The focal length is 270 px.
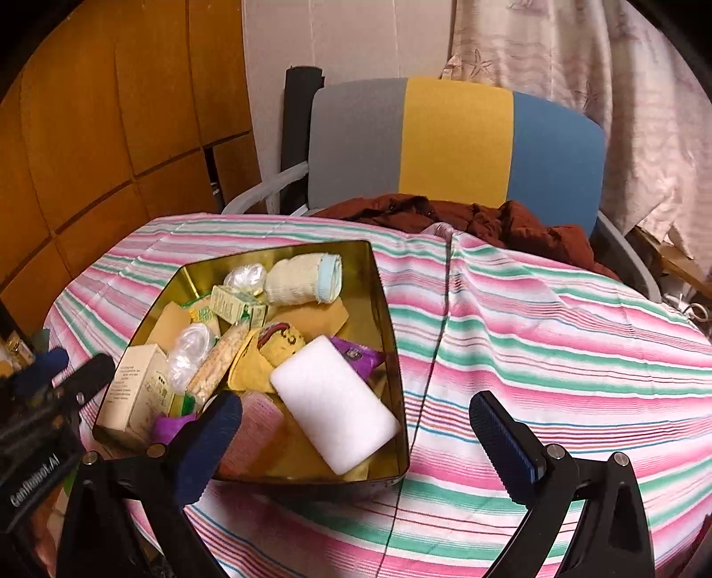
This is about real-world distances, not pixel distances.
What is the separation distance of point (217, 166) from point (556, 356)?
1410 mm

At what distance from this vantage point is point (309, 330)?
26.0cm

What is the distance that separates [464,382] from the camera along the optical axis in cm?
24.1

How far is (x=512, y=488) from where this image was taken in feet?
0.210

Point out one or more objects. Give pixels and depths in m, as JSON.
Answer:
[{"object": "white foam block", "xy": [334, 403], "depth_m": 0.183}, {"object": "dark red garment", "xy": [467, 218], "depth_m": 0.751}]

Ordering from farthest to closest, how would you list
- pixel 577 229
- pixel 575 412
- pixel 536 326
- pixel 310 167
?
pixel 310 167
pixel 577 229
pixel 536 326
pixel 575 412

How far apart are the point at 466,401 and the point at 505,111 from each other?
934 millimetres

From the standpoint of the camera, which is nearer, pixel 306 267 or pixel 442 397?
pixel 442 397

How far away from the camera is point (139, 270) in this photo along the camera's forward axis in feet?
1.498

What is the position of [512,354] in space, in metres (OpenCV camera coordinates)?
(0.173, 0.047, 0.263)

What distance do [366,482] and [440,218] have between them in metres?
0.637

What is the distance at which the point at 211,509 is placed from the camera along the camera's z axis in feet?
0.515

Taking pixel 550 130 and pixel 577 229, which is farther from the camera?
pixel 550 130

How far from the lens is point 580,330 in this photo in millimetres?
280

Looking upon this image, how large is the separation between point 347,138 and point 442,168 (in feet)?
1.208

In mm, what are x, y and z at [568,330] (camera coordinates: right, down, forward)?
(283, 25, 282)

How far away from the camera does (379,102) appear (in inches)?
30.22

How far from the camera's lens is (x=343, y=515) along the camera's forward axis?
15.9 centimetres
